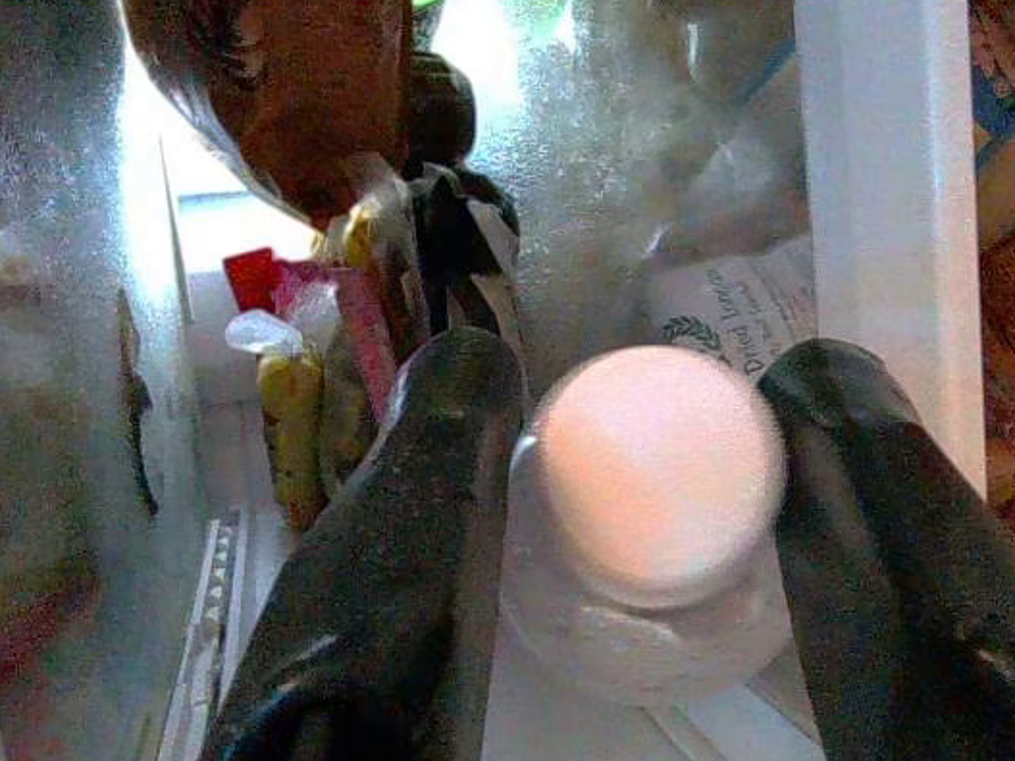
[request] If the photo were flipped upside down, which of the small white bottle located at <642, 571> or the white cap located at <659, 442> would end up nearer the bottom edge?
[reply] The white cap.
[request] If you pan a magnifier upward starting at the photo's bottom edge, which of the small white bottle located at <642, 571> or the white cap located at <659, 442> does it pass over first?
[reply] The small white bottle.
